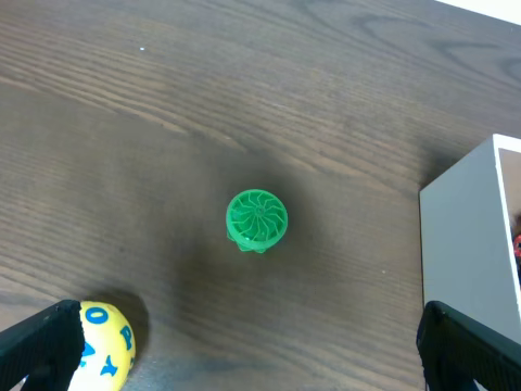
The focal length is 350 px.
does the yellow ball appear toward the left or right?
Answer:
Left.
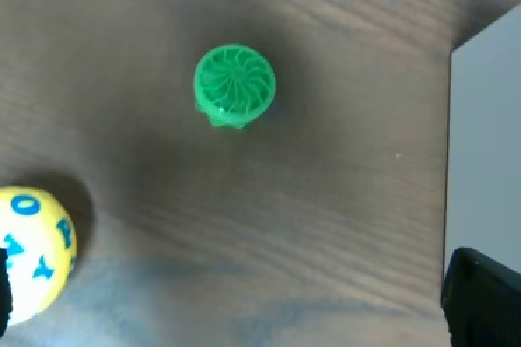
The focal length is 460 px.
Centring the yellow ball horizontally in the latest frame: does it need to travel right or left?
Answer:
Right.
